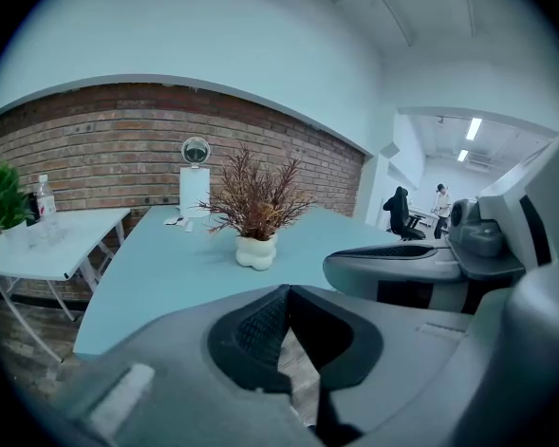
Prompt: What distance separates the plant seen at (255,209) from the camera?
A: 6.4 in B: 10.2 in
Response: B

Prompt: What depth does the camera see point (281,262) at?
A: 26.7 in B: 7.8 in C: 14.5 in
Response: C

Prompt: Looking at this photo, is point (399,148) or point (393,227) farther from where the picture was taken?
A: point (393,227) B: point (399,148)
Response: A

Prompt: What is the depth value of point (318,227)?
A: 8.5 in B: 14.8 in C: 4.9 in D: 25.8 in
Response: D

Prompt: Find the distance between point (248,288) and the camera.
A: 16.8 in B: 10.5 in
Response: B

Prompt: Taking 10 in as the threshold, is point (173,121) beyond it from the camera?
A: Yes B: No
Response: A

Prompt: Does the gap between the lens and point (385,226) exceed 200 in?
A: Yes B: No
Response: B

